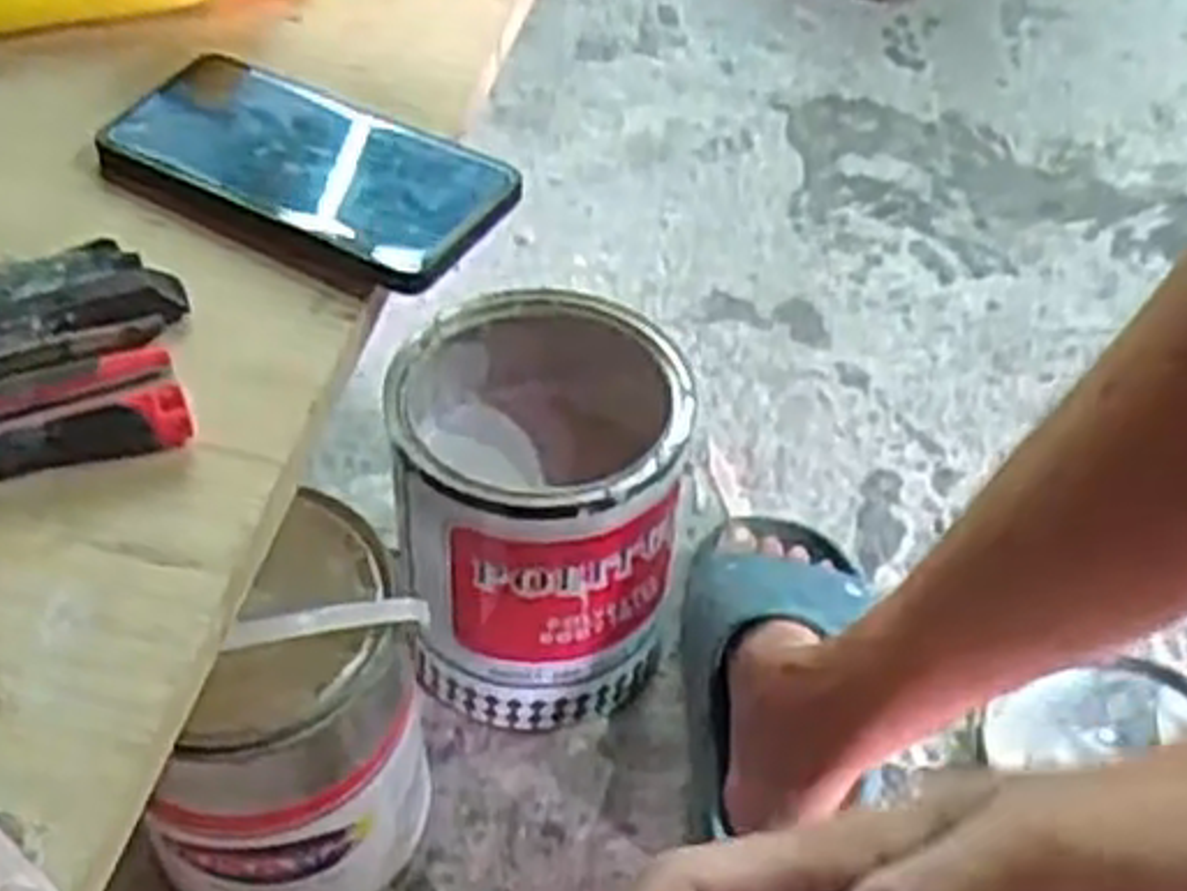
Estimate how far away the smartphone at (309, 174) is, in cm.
59.5
